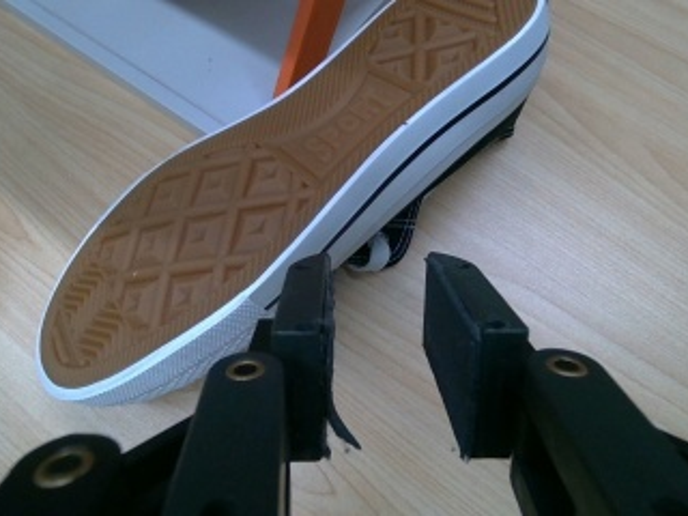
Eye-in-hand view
- Would you say the surface at column 63, row 261 lies more than 4 inches from where the camera is?
- yep
- Give me the direct distance from the surface at column 398, row 467 to the surface at column 360, row 338. Roughly is fine. Answer in a sentence.
- Between the surface at column 398, row 467 and the surface at column 360, row 338, the distance is 2 inches.
- am i right that the surface at column 510, row 91 is further from camera than the surface at column 398, row 467
- nope
- From the camera's point of view, is the surface at column 310, row 409 more than 6 inches away?
- nope
- The surface at column 448, row 44 and the surface at column 388, row 321: which one is nearer to the camera? Answer in a sentence.
- Comparing the surface at column 448, row 44 with the surface at column 388, row 321, the nearer to the camera is the surface at column 448, row 44.
- please estimate depth for the surface at column 360, row 338
Roughly is fine. Answer in a sentence.
- The surface at column 360, row 338 lies at roughly 9 inches from the camera.
